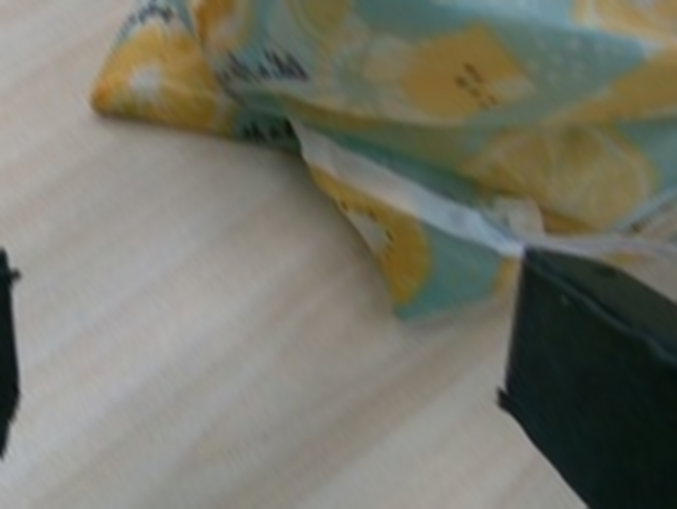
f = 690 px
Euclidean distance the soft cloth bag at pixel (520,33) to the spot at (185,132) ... 110 mm
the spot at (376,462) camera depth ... 165 mm
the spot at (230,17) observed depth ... 136 mm
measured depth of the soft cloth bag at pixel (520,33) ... 112 mm
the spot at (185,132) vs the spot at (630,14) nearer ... the spot at (630,14)
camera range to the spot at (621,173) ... 171 mm
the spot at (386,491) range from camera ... 163 mm
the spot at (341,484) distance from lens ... 162 mm
